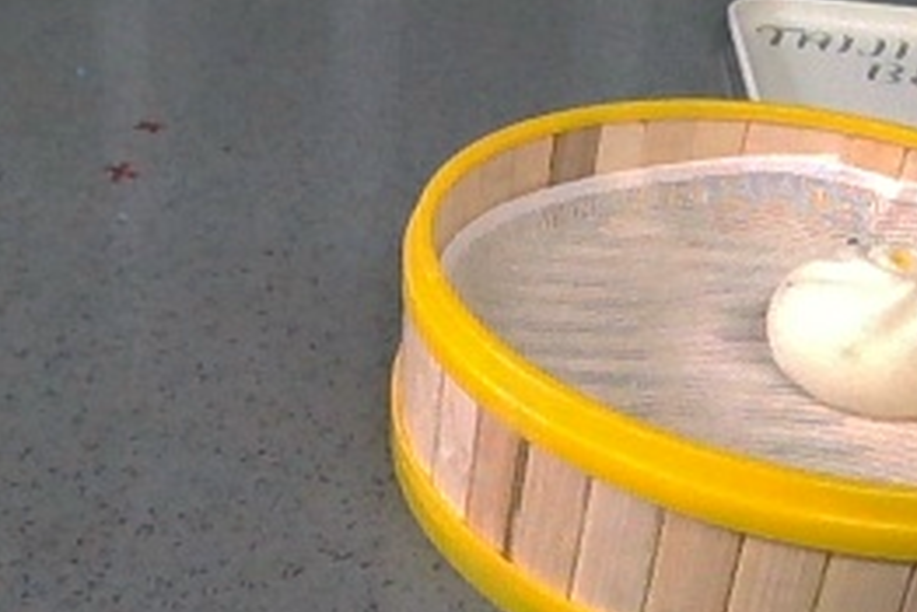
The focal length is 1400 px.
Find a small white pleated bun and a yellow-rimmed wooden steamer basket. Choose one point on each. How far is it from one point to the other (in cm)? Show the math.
Small white pleated bun: at (880, 333), depth ≈ 36.9 cm
Yellow-rimmed wooden steamer basket: at (813, 585), depth ≈ 30.0 cm
Gap in the image plane ≈ 6.9 cm
Depth gap = 36.9 - 30.0 = 6.9 cm
Total distance = √(gap in the image plane² + depth gap²) = √(6.9² + 6.9²) = 9.8 cm
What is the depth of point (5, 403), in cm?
41.4
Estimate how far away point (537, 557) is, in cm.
33.2
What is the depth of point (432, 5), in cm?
76.0
